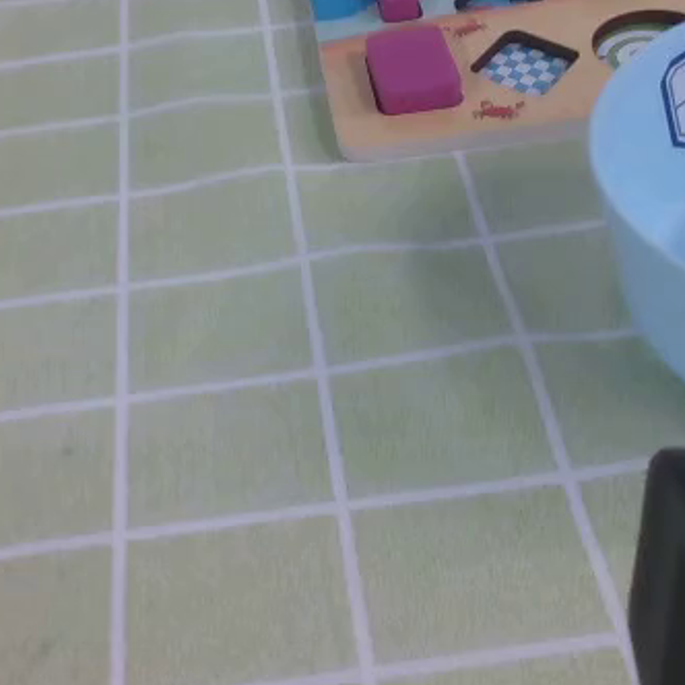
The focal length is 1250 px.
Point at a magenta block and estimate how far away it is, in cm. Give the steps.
Position in the image: (413, 67)
Edges: (370, 75), (454, 64)
Size in pixels = sqrt((454 - 370)^2 + (75 - 64)^2) = 85 px
Physical size ≈ 2.5 cm
Distance from the camera = focal length * physical size / size in pixels = 1250 * 2.5 / 85 = 36.8 cm
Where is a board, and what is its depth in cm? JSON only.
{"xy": [537, 44], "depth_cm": 38.1}
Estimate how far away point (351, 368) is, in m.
0.296
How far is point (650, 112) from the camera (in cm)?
30.1
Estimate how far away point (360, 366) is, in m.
0.296
